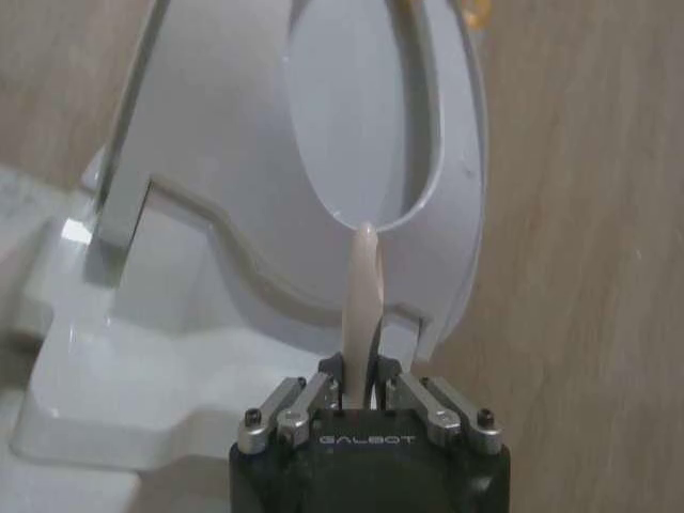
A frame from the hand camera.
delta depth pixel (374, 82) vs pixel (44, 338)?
196 millimeters

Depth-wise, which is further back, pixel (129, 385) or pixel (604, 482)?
pixel (604, 482)

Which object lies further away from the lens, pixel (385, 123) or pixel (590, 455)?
pixel (590, 455)

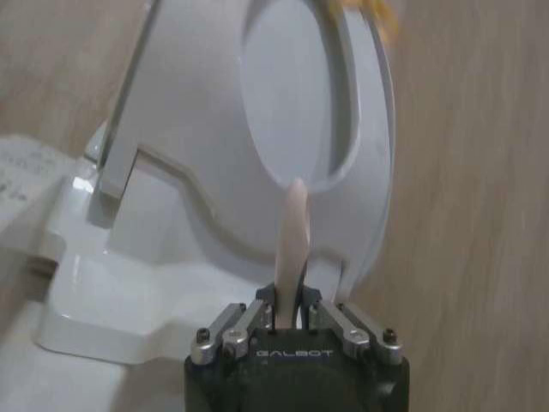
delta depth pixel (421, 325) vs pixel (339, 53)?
149 millimeters

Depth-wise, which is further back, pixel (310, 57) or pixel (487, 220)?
pixel (487, 220)

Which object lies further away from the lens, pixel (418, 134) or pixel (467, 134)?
pixel (418, 134)

